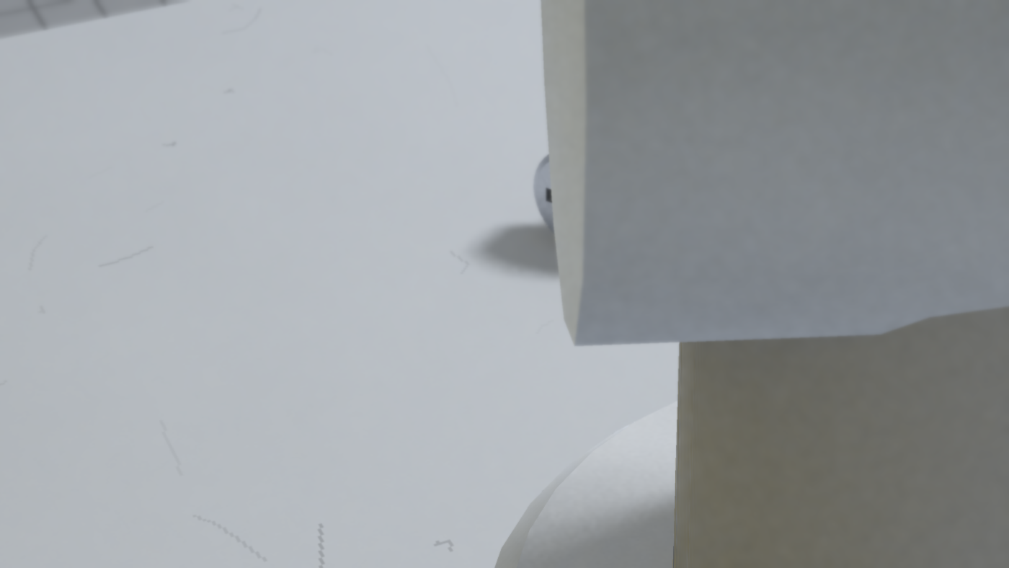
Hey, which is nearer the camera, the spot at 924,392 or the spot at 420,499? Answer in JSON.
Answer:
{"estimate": "spot at 924,392"}
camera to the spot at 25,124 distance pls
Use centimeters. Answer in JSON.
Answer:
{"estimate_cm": 45.9}
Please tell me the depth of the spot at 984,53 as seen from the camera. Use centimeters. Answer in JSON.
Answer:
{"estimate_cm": 17.7}
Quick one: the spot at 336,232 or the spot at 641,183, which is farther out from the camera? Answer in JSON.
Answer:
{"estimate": "spot at 336,232"}
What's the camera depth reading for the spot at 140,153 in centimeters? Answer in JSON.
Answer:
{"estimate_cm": 44.7}
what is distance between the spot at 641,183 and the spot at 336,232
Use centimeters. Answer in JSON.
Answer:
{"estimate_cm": 23.9}
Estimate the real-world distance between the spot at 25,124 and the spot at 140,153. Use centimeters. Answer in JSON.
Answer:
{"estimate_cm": 3.0}
